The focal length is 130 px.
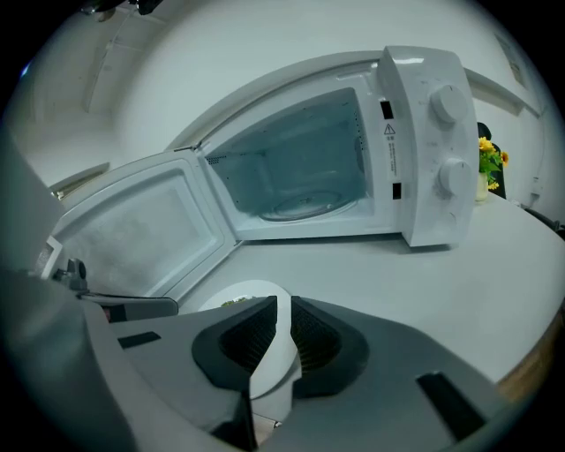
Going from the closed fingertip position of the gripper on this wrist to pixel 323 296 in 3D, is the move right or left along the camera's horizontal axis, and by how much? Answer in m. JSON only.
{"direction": "right", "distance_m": 0.056}

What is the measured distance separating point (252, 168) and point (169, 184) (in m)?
0.256

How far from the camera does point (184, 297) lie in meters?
0.201

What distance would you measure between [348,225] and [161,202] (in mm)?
320

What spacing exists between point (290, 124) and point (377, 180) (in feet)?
0.853

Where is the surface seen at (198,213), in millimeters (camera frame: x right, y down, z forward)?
(-171, -33, 242)

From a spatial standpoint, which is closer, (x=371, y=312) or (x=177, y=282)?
(x=371, y=312)

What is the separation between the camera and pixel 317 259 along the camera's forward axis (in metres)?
0.205

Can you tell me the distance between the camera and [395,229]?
16.5 centimetres

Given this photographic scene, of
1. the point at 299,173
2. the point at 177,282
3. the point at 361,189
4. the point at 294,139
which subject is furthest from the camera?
the point at 299,173

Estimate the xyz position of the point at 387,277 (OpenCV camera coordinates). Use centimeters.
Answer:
(12.9, 5.9, 13.3)

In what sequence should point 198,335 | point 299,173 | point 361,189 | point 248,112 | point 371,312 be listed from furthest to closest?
point 299,173 → point 361,189 → point 248,112 → point 371,312 → point 198,335

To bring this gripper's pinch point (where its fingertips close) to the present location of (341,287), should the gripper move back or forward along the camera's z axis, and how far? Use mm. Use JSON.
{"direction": "forward", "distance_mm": 43}

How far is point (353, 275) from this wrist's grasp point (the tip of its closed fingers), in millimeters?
111

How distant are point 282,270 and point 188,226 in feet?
0.647

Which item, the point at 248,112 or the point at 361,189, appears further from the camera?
the point at 361,189

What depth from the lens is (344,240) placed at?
8.78 inches

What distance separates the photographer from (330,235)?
0.219 metres

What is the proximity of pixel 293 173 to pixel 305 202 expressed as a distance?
17.4 centimetres

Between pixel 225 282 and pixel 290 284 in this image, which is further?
pixel 225 282

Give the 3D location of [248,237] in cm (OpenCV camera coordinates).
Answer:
(-7.9, 1.8, 30.0)

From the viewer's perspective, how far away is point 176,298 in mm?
187

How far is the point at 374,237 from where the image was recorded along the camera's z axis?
201 mm

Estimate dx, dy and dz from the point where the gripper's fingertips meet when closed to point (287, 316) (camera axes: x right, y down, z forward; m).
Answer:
(0.012, 0.047, 0.031)

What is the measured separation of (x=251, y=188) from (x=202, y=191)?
176mm

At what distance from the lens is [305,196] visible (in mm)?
379

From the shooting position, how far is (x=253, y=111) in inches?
6.16
